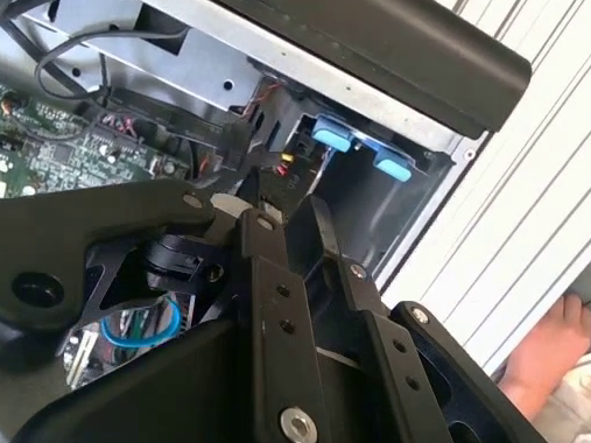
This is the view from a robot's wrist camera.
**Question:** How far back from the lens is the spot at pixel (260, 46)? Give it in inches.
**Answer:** Around 6.5 inches.

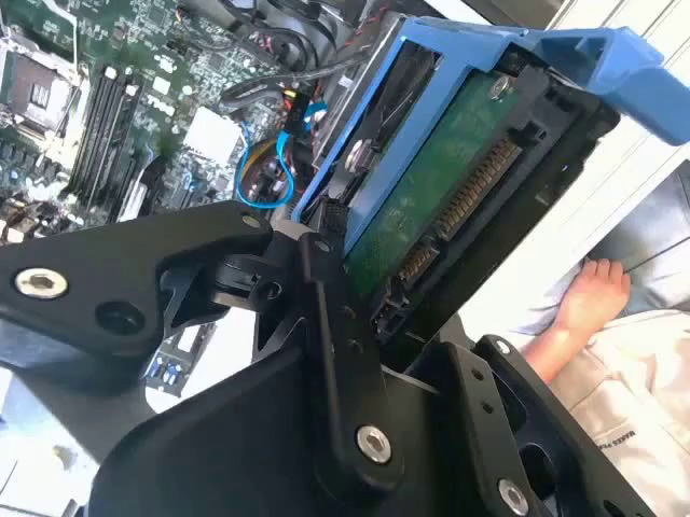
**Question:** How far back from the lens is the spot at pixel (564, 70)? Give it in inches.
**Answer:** Around 3.5 inches.

